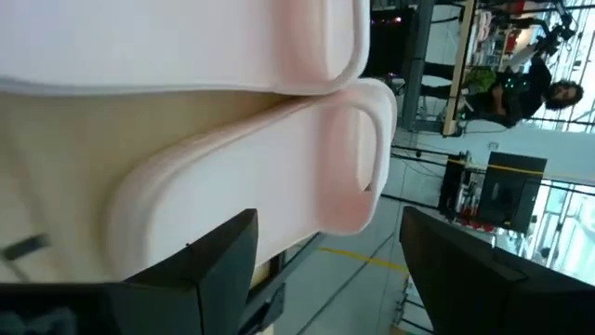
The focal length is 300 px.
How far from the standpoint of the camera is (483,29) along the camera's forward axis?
2.254 metres

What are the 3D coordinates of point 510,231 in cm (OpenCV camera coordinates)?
(158.5, 46.7, 222.5)

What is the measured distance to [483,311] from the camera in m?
0.064

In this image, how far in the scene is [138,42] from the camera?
9.3 centimetres

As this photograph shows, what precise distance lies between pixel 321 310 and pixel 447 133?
6.135 feet

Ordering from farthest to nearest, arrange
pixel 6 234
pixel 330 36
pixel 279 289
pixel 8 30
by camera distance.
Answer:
pixel 279 289 → pixel 330 36 → pixel 6 234 → pixel 8 30

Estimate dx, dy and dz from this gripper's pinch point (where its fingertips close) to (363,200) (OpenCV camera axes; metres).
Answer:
(0.030, 0.001, 0.081)

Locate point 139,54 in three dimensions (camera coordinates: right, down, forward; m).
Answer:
(-0.051, -0.037, 0.095)

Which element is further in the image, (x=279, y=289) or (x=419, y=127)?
(x=419, y=127)

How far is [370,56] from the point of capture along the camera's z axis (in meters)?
2.324

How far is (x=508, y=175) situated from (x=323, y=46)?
2633mm

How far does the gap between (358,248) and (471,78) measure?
200.5 cm

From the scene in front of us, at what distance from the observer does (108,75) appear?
91 mm

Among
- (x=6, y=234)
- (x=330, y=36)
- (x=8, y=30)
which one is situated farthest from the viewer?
(x=330, y=36)

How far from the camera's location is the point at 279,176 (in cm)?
16.8

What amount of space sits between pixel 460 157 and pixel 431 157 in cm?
32.9

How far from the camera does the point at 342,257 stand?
2.879 metres

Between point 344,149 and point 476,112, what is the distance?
2.823 metres

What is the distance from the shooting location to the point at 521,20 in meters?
2.498

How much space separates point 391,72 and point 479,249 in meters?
2.401

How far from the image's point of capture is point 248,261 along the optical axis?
92 mm

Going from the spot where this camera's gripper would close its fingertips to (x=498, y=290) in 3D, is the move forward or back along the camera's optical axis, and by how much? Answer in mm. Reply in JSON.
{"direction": "back", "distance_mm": 50}

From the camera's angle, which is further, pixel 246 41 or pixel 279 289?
pixel 279 289

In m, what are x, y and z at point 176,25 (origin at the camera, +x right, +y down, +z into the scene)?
(-0.042, -0.049, 0.101)

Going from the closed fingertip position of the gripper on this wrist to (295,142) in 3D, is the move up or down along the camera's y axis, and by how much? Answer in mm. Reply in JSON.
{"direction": "up", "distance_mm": 33}

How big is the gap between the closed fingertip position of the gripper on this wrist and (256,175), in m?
0.058

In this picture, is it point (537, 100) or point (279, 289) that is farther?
point (537, 100)
